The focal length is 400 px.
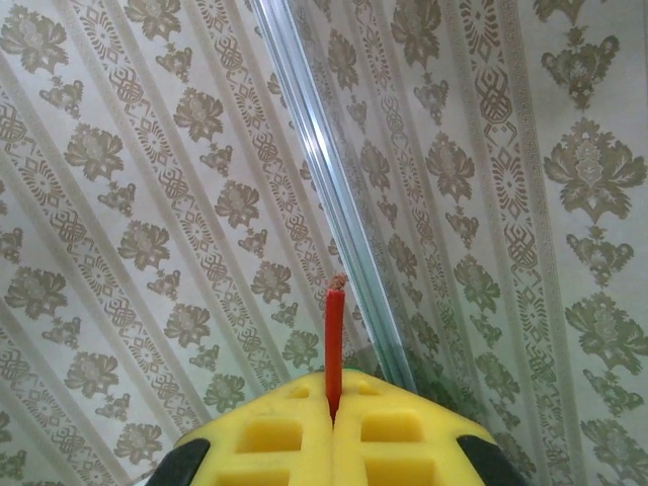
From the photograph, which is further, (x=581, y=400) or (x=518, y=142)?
(x=581, y=400)

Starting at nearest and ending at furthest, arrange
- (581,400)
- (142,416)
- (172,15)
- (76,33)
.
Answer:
1. (581,400)
2. (76,33)
3. (172,15)
4. (142,416)

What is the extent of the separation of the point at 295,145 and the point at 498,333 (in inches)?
15.18

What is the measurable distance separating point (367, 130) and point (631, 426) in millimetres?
398

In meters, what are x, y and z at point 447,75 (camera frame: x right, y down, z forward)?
(0.104, -0.145, 0.342)

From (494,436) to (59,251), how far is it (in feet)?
2.11

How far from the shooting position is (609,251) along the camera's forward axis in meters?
0.28

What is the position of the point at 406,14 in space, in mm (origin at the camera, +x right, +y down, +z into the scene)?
(71, -205, 352)

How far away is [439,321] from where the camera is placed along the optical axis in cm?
55.0

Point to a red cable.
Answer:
[333, 334]

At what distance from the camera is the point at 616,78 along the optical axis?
230mm

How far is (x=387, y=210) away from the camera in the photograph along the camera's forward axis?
21.33 inches

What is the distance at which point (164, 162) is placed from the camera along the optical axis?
535 millimetres

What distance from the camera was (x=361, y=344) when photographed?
2.390 feet

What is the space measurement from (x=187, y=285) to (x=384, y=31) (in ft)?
1.38

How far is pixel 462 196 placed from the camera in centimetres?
39.5

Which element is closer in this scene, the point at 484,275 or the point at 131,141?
the point at 484,275

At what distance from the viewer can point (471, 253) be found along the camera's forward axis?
0.42 metres
